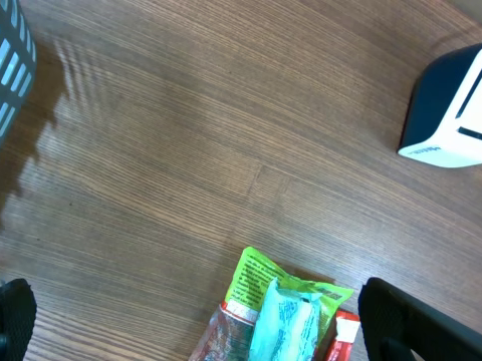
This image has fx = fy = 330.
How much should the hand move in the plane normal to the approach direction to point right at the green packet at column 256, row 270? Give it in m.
0.059 m right; 0.158 m down
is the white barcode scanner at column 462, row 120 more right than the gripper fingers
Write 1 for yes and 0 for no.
1
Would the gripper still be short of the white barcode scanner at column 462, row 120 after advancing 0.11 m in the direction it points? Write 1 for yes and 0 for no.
1
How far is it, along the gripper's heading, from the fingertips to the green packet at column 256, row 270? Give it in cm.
19.0 cm
